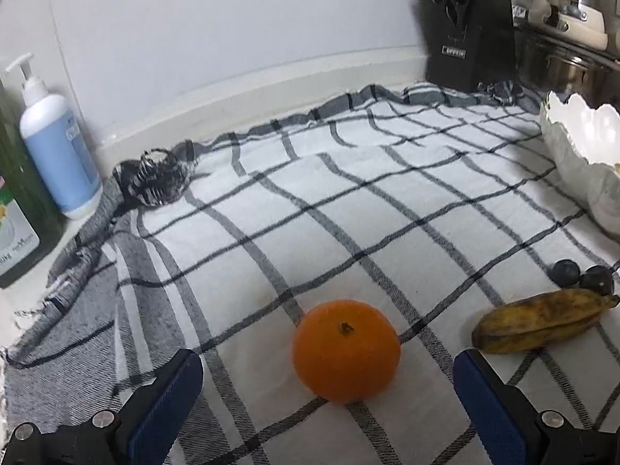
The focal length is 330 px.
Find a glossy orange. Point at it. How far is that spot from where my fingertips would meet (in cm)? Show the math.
Where the fingertips would meet: at (326, 346), depth ≈ 13.1 cm
Glossy orange: at (347, 349), depth ≈ 12.6 cm
Ahead = object depth - fingertip depth = 12.6 - 13.1 = -0.5 cm
Right of the fingertips ≈ 0.8 cm
Down from the fingertips ≈ 0.0 cm
Distance = sqrt(ahead^2 + right^2 + down^2) = sqrt((-0.5)^2 + 0.8^2 + 0.0^2) = 0.9 cm
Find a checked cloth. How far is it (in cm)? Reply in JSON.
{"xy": [426, 204], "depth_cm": 24.0}
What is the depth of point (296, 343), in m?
0.14
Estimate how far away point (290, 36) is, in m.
0.35
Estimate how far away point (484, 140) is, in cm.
31.6
